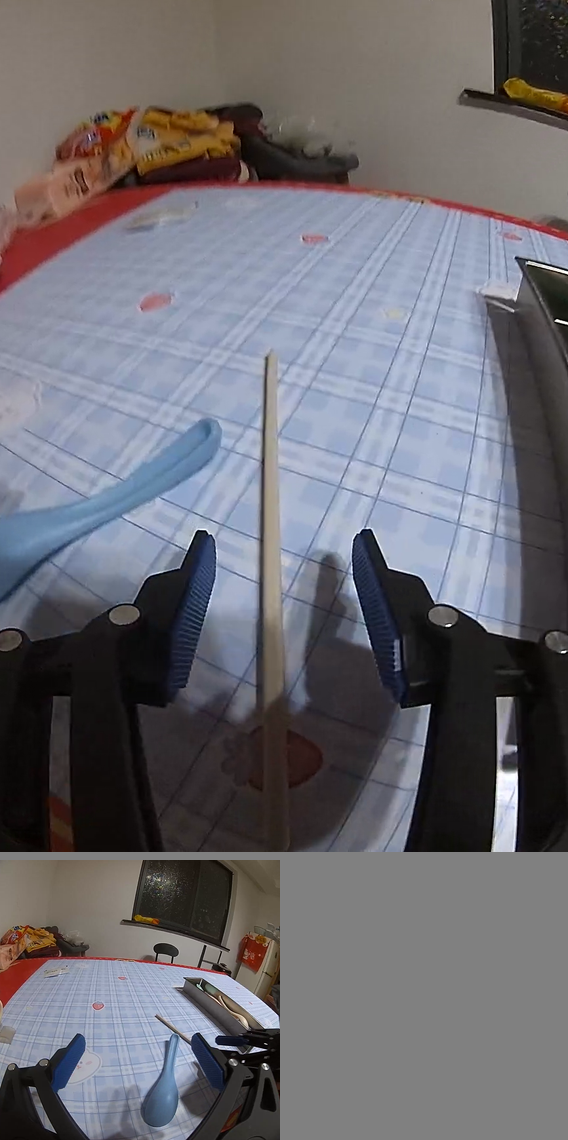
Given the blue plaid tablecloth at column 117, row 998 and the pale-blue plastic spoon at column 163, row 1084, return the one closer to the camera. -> pale-blue plastic spoon
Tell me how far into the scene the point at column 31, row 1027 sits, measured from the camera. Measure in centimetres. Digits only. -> 17.4
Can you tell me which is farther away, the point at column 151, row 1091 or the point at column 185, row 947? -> point at column 185, row 947
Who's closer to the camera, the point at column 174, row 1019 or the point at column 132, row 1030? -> point at column 132, row 1030
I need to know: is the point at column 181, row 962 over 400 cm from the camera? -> no
